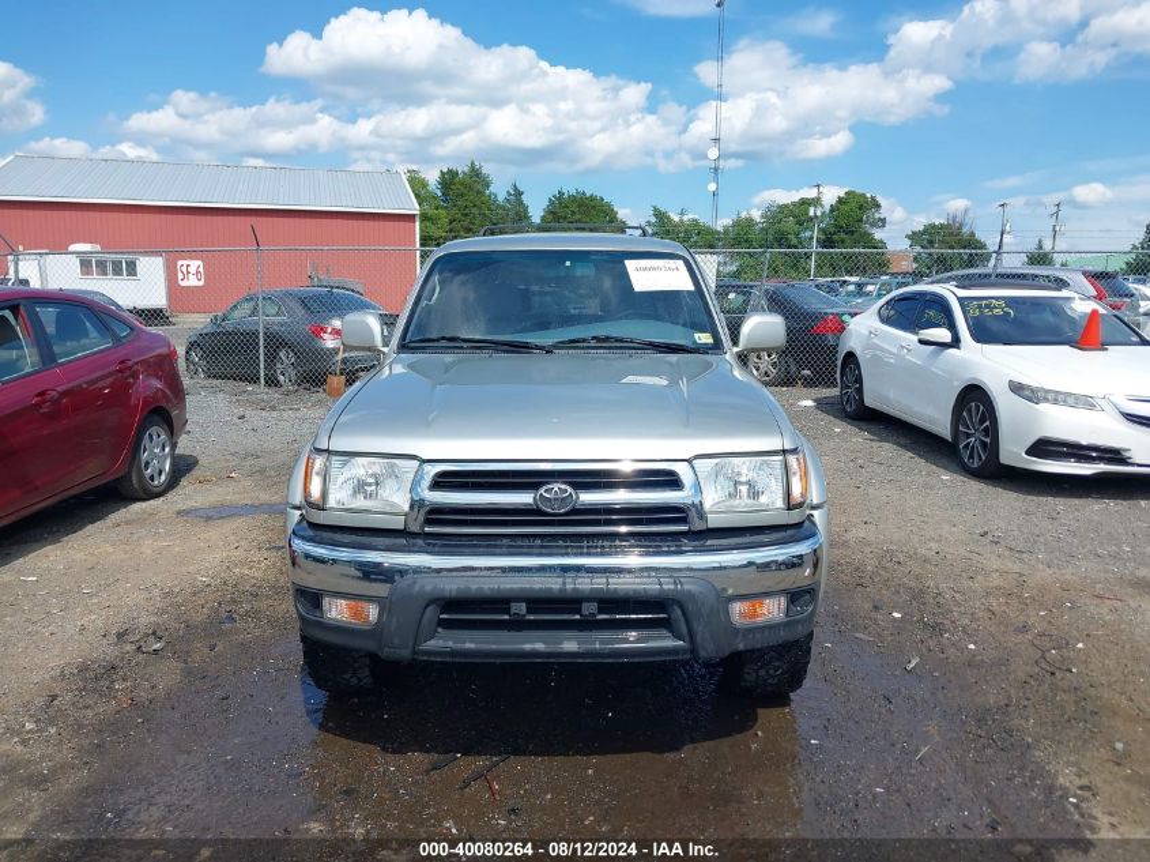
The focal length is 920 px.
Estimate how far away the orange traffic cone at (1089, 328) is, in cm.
779.3
